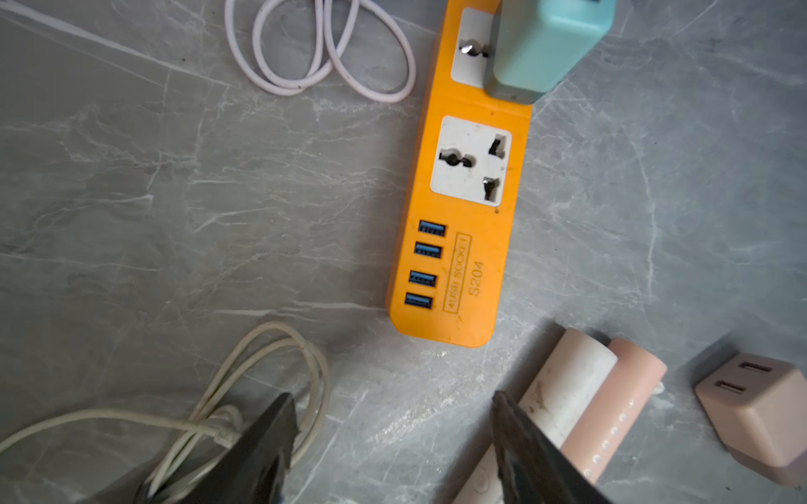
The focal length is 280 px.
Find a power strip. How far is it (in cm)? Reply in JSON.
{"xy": [462, 271], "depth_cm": 12.7}
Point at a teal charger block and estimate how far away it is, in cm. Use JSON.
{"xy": [546, 43], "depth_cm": 9.4}
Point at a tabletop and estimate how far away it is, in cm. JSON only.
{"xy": [175, 196], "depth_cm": 14.9}
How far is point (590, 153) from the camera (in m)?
0.17
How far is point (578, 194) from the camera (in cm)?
16.4
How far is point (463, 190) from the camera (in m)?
0.13
